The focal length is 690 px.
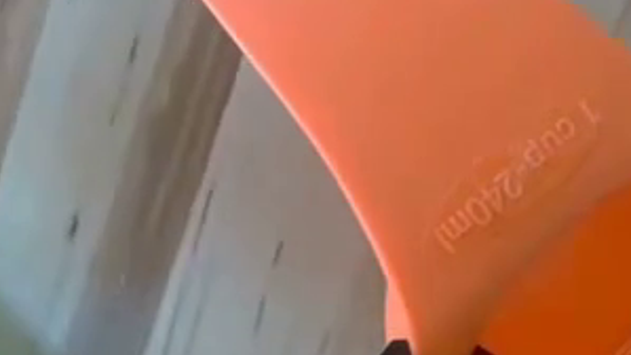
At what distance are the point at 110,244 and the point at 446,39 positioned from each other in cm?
11.2

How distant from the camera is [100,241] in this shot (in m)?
0.171

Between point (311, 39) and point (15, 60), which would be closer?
point (311, 39)

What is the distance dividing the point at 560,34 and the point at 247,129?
3.84 inches

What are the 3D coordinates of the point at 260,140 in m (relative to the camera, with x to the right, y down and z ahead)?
(-0.013, -0.009, 0.173)

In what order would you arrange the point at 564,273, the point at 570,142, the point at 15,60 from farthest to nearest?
the point at 15,60
the point at 564,273
the point at 570,142

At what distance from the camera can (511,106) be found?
87 mm

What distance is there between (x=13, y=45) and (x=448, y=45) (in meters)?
0.116

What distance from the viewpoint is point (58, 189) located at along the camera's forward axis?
0.555 ft

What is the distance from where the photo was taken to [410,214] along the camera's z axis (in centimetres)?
8.8

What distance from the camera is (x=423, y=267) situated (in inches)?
3.45

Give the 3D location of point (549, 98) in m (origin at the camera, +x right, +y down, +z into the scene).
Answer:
(0.030, -0.010, 0.087)

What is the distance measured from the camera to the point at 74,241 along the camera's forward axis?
171 mm

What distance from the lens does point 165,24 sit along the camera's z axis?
16.9 cm

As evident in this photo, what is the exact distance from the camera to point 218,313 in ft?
0.576

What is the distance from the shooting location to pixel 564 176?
87 millimetres

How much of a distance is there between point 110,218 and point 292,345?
0.182 feet

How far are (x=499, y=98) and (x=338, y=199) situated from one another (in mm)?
91

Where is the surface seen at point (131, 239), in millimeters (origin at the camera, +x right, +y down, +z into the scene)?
(-45, 16, 172)

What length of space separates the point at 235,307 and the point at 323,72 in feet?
0.333

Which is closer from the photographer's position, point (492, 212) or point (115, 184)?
point (492, 212)

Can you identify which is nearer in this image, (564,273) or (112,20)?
(564,273)

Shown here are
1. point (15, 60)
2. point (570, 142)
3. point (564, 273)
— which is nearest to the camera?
point (570, 142)
